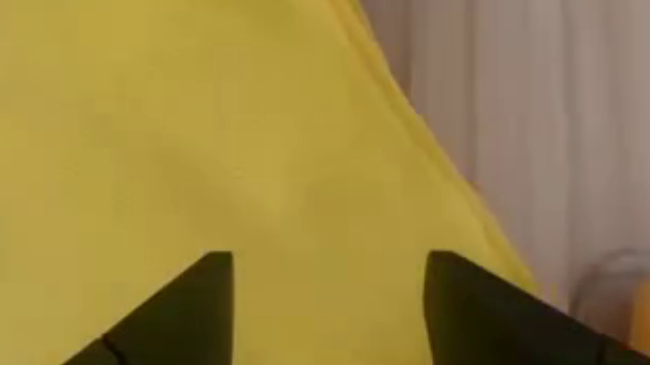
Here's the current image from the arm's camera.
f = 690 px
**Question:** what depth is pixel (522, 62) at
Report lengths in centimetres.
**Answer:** 25.0cm

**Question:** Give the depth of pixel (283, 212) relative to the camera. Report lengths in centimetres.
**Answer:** 21.8cm

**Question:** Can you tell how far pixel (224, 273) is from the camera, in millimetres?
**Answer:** 96mm

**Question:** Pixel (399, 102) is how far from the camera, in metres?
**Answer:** 0.232m

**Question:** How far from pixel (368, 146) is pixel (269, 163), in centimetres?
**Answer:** 3.4cm

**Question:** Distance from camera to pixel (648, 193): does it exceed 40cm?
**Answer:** Nope

